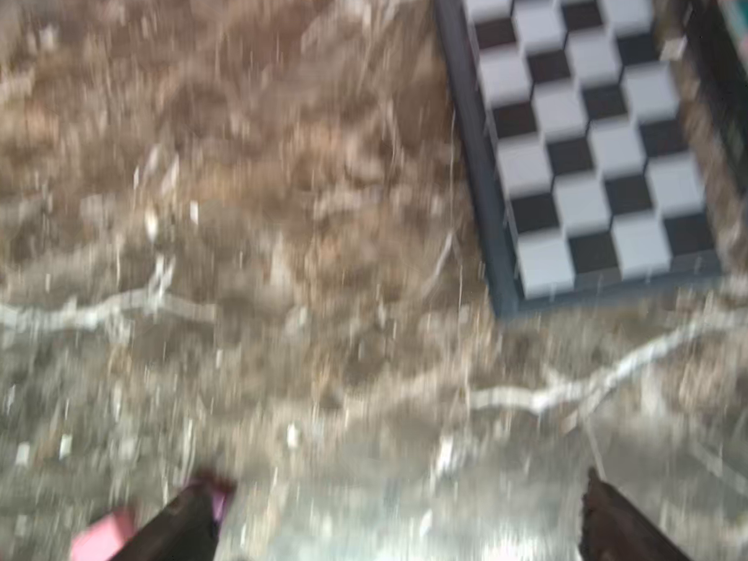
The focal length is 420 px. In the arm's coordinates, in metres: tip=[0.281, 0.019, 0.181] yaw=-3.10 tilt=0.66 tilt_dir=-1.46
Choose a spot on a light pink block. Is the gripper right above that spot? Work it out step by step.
Light pink block: at (92, 549)
Where the gripper would land: (411, 406)
Error right in the image ≈ -0.189 m
Error up in the image ≈ -0.077 m
Image right, in the arm's axes = (cos(yaw), sin(yaw)) = (cos(-3.10), sin(-3.10)) = (-0.999, -0.042)
Image up, in the arm's axes = (-sin(yaw), cos(yaw)) = (0.042, -0.999)
Move = error right × image right + error up × image up = -0.189 × (-0.999, -0.042) + (-0.077) × (0.042, -0.999) = (0.186, 0.085) m
New position = tip + move = (0.281, 0.019) + (0.186, 0.085) = (0.467, 0.104) m
Length of the move = √(0.186² + 0.085²) = 0.205 m
Lined up (within 0.02 m)? 0.205 ≥ 0.02, so no
